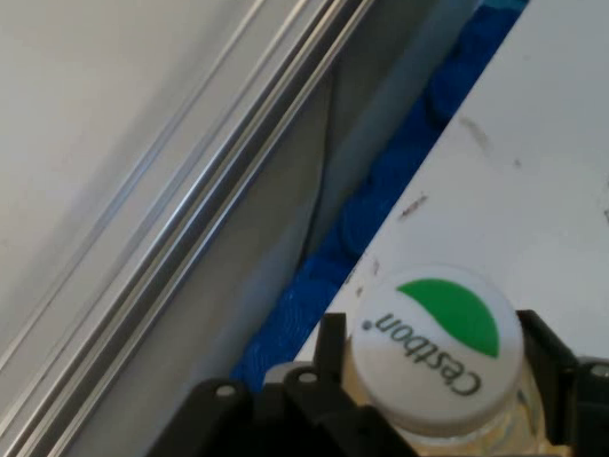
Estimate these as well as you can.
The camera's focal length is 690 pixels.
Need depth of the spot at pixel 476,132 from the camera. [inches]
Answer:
It's roughly 15.6 in from the lens.
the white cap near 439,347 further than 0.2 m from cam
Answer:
no
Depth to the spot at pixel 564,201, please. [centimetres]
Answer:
The depth is 36.5 cm.
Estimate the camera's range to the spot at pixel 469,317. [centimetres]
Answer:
15.3 cm or so.
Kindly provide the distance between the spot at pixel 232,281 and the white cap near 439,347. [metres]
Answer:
approx 0.534 m
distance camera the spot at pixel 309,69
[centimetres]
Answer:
About 51.8 cm.
